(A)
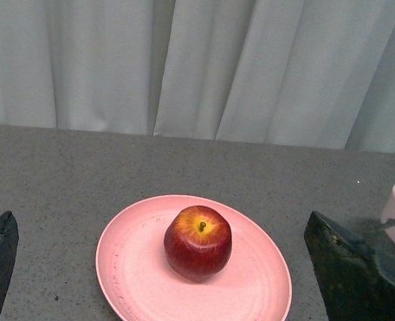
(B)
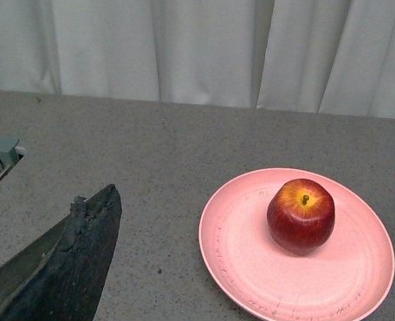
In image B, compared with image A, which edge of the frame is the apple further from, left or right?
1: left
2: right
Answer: 1
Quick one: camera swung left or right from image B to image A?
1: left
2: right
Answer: 2
